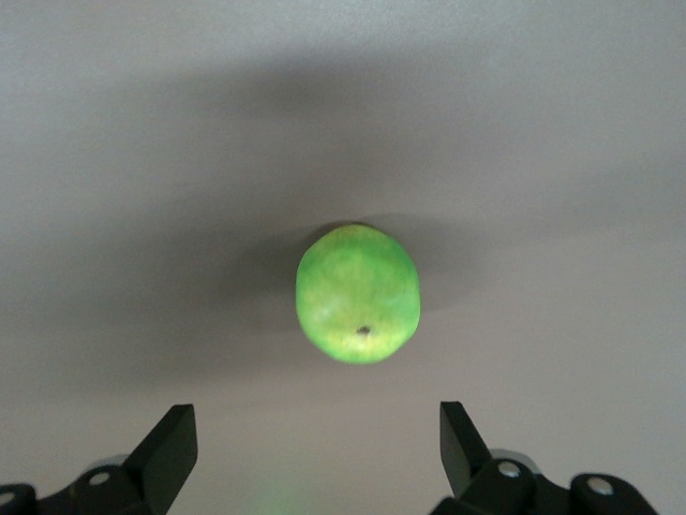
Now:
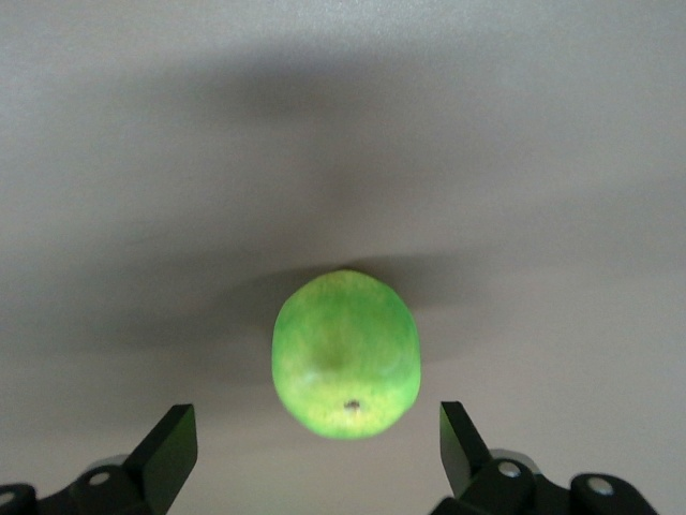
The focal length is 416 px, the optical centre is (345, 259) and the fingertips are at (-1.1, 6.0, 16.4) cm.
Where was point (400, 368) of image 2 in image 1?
[403, 299]
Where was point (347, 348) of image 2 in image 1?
[360, 281]
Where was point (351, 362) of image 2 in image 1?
[363, 293]
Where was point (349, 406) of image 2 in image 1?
[362, 331]
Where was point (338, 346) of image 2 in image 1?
[352, 280]
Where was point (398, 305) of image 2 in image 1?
[401, 251]
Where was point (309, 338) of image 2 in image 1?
[328, 274]
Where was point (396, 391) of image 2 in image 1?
[400, 318]
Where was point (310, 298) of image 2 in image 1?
[328, 244]
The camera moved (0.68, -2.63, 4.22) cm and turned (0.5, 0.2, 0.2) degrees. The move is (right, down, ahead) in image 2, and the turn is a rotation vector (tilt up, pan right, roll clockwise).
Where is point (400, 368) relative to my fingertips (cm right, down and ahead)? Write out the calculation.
Same point in image 1: (403, 299)
Lens distortion: small
Corrected for the turn = (403, 299) rotated by (-0.5, -0.2, -0.2) degrees = (402, 302)
Parallax in y = 302 - 368 = -66 px
Pixels from centre = 302 - 259 = 43 px
Depth = (focal length · move down - pixels from centre · move ahead) / parallax = (416 · (-2.63) - 43 · 4.22) / (-66) = (-1094.08 - 181.46) / (-66) = -1275.54 / (-66) = 19.3 cm
Right of the camera = (x - centre x) · depth / focal length = (400 - 345) · 19.3 / 416 = 2.6 cm
Down from the camera = (y - centre y) · depth / focal length = (368 - 259) · 19.3 / 416 = 5.1 cm
Offset = (right, down, depth) - fingertips = (2.6, 5.1, 19.3) - (-1.1, 6.0, 16.4) = (3.7, -0.9, 2.9) cm
Between the fingers? no
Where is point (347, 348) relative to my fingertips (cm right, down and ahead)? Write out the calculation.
Same point in image 1: (360, 281)
Lens distortion: small
Corrected for the turn = (360, 281) rotated by (-0.5, -0.2, -0.2) degrees = (359, 285)
Parallax in y = 285 - 348 = -63 px
Pixels from centre = 285 - 259 = 26 px
Depth = (focal length · move down - pixels from centre · move ahead) / parallax = (416 · (-2.63) - 26 · 4.22) / (-63) = (-1094.08 - 109.72) / (-63) = -1203.8 / (-63) = 19.1 cm
Right of the camera = (x - centre x) · depth / focal length = (347 - 345) · 19.1 / 416 = 0.1 cm
Down from the camera = (y - centre y) · depth / focal length = (348 - 259) · 19.1 / 416 = 4.1 cm
Offset = (right, down, depth) - fingertips = (0.1, 4.1, 19.1) - (-1.1, 6.0, 16.4) = (1.2, -1.9, 2.7) cm
Between the fingers? no
